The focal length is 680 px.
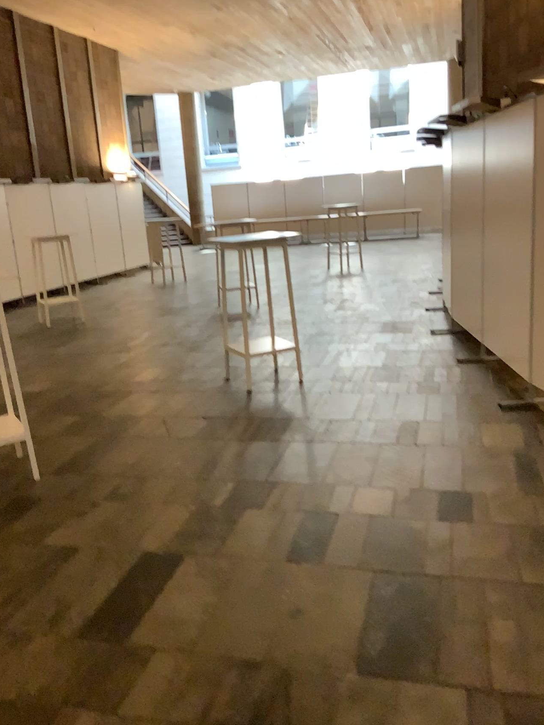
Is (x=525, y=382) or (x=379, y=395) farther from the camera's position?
(x=379, y=395)

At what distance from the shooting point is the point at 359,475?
371 centimetres

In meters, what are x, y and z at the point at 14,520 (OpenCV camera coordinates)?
(-1.31, 0.80, 3.47)

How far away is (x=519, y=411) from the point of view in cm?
449

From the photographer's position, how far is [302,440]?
429 centimetres

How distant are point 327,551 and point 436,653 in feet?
2.49

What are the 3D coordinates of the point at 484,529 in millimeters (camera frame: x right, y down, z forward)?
(940, 740, 3050)

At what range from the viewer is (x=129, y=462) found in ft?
13.5

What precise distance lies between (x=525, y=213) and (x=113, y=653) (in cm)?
356

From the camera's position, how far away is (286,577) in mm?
2769

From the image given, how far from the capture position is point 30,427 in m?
4.76

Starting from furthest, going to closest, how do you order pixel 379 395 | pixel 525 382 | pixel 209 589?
pixel 379 395, pixel 525 382, pixel 209 589

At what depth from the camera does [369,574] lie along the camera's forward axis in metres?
2.76

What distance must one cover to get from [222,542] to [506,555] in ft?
3.99

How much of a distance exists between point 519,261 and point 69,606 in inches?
138

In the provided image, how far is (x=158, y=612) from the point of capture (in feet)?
8.51

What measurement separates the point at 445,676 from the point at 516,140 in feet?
11.6

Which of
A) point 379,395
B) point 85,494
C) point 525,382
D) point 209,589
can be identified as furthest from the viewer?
point 379,395

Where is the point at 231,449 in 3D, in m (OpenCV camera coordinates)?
(-0.25, 0.54, 4.22)

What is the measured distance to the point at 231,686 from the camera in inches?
85.6

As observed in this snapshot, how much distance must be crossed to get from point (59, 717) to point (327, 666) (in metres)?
0.85

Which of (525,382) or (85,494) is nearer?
(85,494)
